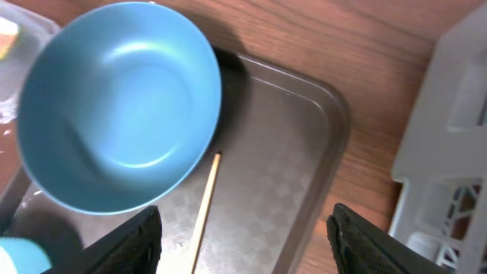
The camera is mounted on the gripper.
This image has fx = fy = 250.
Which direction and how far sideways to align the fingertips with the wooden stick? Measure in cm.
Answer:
left: 4.1 cm
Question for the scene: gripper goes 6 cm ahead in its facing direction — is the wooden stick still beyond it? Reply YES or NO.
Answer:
YES
